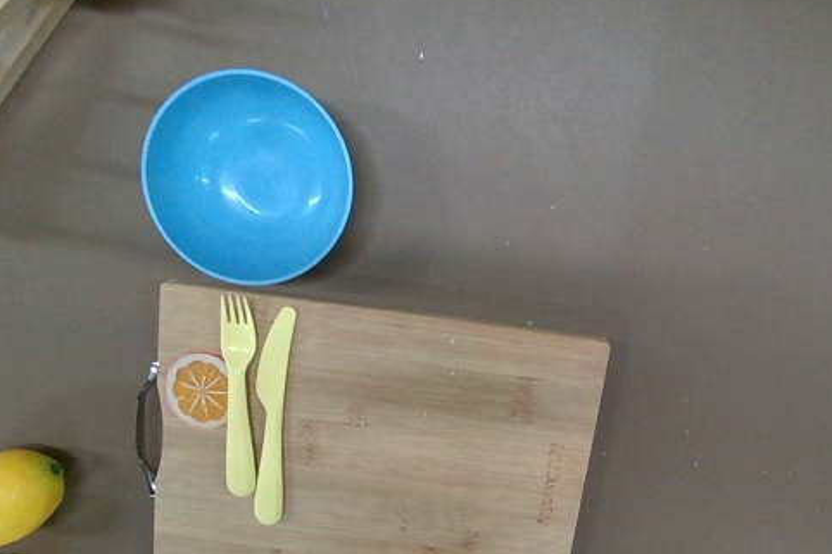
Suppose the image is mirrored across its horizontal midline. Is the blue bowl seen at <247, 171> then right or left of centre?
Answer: left
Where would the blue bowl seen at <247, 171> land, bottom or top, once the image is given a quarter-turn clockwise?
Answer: top
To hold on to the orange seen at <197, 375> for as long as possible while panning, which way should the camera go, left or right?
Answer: left
